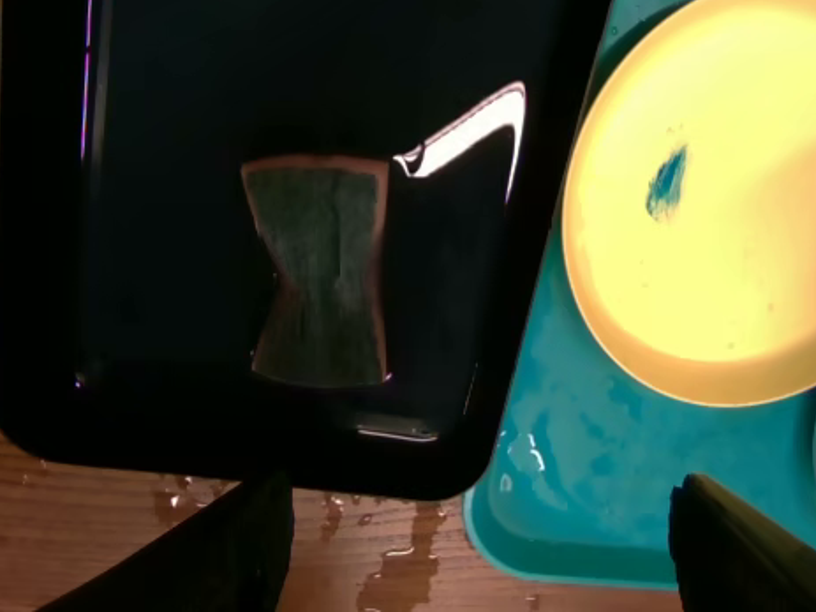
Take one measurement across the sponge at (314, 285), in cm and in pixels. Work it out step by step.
Physical span ≈ 9.2 cm
Endpoints: (314, 157), (314, 387)
Apparent span = 387 − 157 = 230 px
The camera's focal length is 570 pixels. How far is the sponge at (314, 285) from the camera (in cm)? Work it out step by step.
Distance from the camera = focal length × physical span / apparent span = 570 × 9.2 / 230 = 22.8 cm
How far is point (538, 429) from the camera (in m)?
0.29
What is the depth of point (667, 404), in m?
0.29
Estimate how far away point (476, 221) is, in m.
0.25
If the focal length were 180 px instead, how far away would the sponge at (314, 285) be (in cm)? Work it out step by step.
Distance from the camera = focal length × physical span / apparent span = 180 × 9.2 / 230 = 7.2 cm
